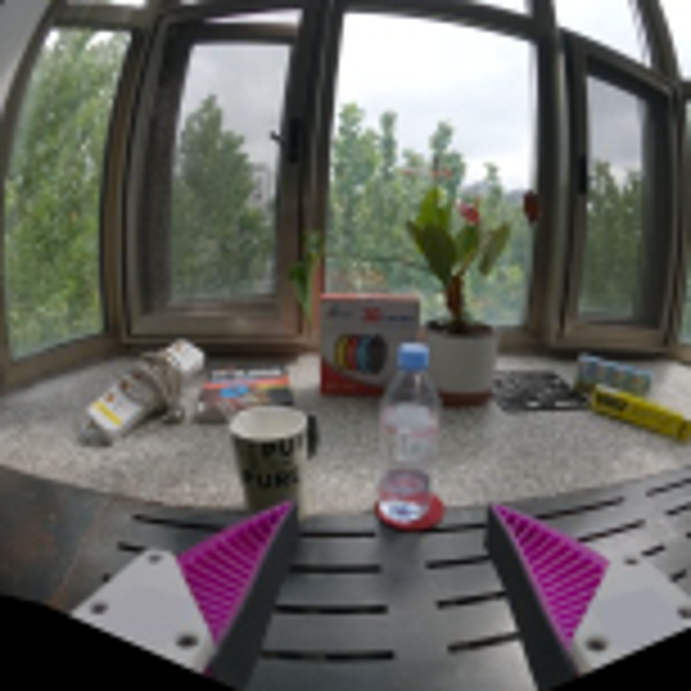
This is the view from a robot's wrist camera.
Query: What depth does the camera see pixel (340, 286) at? No need to be exact.
Result: 1.15 m
Query: Range to pixel (557, 47)? No need to be exact.
Result: 0.84 m
Query: More than 0.44 m between the camera and pixel (598, 345)?
Result: yep
Query: Give me the range from the camera to pixel (268, 51). No need to be exact.
Result: 0.93 m
Query: Estimate the camera's range to pixel (476, 268). No need to be exact.
Result: 1.14 m
Query: Can you tell how far pixel (562, 246) is from the camera? No need to be exact.
Result: 1.03 m
